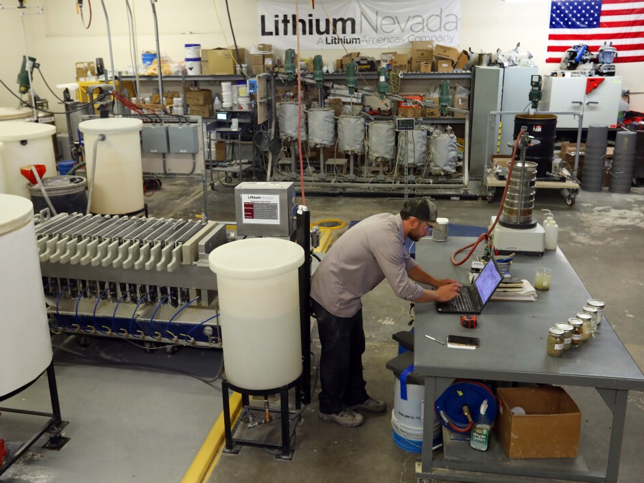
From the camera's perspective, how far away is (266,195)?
341 cm

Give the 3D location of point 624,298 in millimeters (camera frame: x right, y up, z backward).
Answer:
(2376, -444, -4727)

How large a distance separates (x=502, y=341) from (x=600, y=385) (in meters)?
0.40

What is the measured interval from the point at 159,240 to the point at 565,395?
7.82 ft

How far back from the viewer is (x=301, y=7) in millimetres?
9417

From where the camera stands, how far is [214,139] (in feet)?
28.9

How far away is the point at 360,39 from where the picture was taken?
30.6 feet

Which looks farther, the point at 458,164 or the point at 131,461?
the point at 458,164

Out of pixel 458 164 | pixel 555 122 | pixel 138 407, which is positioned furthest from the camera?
pixel 458 164

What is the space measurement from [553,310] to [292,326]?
121 centimetres

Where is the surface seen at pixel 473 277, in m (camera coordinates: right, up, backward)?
(0.79, -0.19, -3.14)

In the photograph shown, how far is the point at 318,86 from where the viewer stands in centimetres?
830

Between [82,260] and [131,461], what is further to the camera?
[82,260]

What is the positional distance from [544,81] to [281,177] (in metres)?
4.18

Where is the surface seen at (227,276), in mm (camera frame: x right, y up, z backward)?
(-428, -160, -2727)

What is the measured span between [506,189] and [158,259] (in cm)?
205

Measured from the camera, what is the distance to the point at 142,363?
382 centimetres

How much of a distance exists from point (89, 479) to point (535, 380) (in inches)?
81.5

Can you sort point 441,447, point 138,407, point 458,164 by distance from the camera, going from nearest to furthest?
point 441,447
point 138,407
point 458,164

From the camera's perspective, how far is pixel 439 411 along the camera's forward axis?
2.78 m

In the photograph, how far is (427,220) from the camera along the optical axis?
2863 mm

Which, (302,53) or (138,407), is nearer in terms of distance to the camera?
(138,407)

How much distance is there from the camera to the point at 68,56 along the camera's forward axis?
10376 millimetres
